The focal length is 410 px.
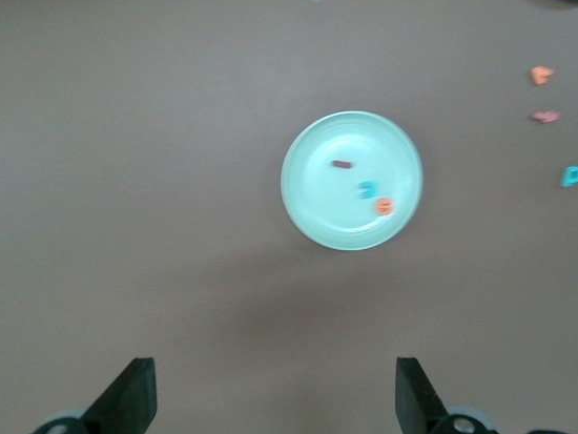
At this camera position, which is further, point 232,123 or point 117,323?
point 117,323

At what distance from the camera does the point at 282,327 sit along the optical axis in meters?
0.635

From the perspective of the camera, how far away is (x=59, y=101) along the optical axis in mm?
585

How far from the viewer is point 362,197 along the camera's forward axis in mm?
598

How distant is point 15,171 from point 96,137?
0.131m

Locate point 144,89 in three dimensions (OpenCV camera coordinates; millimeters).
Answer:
(-205, -181, 582)

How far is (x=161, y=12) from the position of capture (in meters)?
0.566

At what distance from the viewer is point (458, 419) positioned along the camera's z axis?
106 mm

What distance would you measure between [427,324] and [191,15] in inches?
22.65

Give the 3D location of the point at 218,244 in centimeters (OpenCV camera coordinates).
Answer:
(-10.6, 4.1, 61.5)

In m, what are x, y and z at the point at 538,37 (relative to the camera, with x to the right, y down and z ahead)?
(0.359, -0.259, 0.566)

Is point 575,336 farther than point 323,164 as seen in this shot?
Yes

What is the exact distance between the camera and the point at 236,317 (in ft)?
2.076

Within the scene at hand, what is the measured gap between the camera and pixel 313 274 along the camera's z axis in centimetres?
62.2

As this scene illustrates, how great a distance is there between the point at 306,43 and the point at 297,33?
0.019m

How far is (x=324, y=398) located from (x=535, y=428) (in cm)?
35.6

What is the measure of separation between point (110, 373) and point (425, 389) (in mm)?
645

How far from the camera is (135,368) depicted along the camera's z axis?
0.141 metres

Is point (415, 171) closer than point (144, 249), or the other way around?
point (415, 171)

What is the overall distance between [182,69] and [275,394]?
0.514 metres

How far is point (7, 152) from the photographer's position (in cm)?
59.7
